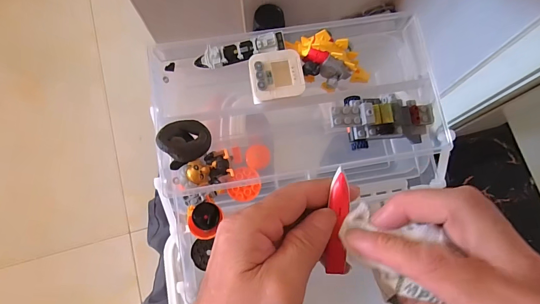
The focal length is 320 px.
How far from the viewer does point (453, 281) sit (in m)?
0.167

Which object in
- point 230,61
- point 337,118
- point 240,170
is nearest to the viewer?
point 337,118

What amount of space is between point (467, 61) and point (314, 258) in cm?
59.5

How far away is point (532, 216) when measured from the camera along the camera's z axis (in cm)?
81.3

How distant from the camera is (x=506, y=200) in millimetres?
830

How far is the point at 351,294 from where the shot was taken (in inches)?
12.83

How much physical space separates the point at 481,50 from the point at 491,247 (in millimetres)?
550

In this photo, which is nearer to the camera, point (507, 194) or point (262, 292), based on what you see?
point (262, 292)

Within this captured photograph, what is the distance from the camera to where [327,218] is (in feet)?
0.728

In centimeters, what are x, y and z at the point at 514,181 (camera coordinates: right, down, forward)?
(63.6, 7.7, 84.1)

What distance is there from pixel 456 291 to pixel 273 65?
0.194 m

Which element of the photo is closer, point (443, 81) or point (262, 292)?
point (262, 292)

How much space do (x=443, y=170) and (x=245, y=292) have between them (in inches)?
8.02

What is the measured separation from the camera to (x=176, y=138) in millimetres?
247

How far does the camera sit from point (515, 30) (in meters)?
0.527

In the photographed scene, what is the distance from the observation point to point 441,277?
0.170m

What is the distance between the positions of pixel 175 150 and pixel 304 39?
0.135 metres

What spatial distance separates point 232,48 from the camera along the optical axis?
0.884 ft

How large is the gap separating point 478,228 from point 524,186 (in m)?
0.845

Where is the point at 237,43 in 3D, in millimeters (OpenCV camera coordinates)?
(-26, -88, 264)

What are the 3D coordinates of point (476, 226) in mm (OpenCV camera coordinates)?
(114, 41, 178)

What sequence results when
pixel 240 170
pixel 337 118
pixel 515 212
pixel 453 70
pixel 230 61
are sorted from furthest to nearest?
pixel 515 212 > pixel 453 70 > pixel 240 170 > pixel 230 61 > pixel 337 118

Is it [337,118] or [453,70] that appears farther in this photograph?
[453,70]
